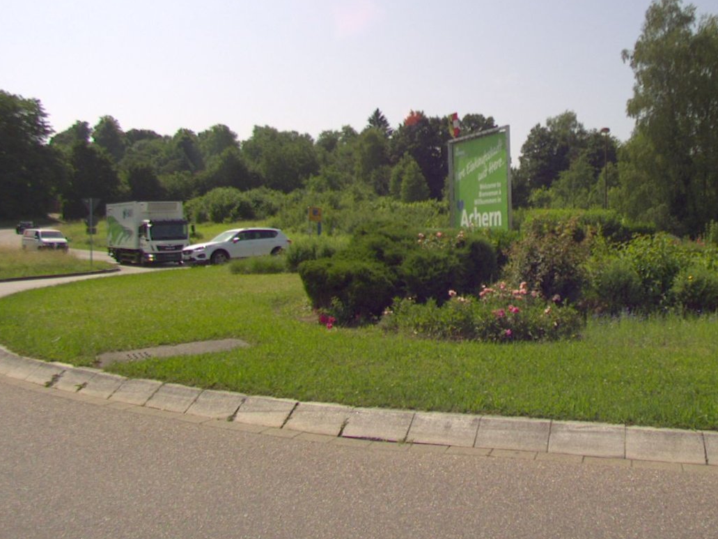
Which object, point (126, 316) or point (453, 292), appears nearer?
point (453, 292)

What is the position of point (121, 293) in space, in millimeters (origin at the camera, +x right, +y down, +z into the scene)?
(-5068, 464, 16134)

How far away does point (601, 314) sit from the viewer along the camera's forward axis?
355 inches

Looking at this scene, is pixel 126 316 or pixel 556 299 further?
pixel 126 316

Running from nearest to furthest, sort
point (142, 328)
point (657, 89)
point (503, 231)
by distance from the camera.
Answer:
point (142, 328) → point (503, 231) → point (657, 89)

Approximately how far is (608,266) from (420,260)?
259 centimetres

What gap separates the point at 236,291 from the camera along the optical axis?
15.0 m

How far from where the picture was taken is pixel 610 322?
340 inches

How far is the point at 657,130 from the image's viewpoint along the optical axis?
4616cm

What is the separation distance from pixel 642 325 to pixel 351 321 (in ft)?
12.5

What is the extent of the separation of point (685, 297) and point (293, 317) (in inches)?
218

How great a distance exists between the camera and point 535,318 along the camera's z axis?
781 cm

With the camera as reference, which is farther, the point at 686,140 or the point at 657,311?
the point at 686,140

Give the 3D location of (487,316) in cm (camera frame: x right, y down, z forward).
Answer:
(151, 54, 803)

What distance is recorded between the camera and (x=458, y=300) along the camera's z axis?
9349 millimetres

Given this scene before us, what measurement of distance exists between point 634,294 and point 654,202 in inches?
1726

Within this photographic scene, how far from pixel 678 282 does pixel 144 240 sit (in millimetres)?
34204

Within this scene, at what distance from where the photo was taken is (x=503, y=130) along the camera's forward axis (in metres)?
15.4

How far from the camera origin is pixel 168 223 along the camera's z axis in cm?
4178

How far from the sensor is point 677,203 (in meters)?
48.1

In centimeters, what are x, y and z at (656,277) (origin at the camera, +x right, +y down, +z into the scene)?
(415, 12, 927)

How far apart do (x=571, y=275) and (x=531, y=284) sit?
626 millimetres

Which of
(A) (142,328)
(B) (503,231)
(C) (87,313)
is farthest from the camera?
(B) (503,231)
